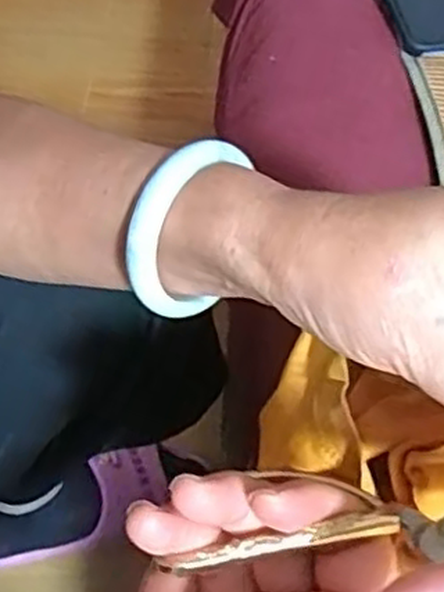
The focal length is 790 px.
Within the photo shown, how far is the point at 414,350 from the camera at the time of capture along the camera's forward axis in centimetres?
25.1

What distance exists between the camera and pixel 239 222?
0.28m

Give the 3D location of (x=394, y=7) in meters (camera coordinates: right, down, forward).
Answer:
(0.124, -0.208, 0.561)

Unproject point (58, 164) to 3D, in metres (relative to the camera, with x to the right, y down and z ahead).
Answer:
(-0.071, -0.057, 0.336)

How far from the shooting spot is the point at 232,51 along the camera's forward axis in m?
0.64

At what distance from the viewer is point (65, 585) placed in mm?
767

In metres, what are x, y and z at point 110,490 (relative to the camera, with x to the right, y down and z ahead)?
(-0.106, 0.182, 0.758)

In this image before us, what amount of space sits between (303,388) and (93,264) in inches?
4.31

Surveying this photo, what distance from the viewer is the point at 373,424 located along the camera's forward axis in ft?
1.07

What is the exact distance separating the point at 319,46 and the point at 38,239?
31.7 cm

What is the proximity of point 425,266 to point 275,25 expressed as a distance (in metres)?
0.41

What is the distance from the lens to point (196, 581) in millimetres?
267

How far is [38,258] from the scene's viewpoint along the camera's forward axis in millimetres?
363

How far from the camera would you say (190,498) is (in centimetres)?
24.1

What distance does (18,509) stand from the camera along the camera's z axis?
66.7cm

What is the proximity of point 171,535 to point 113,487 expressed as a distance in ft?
1.79

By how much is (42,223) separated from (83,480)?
44.3 centimetres
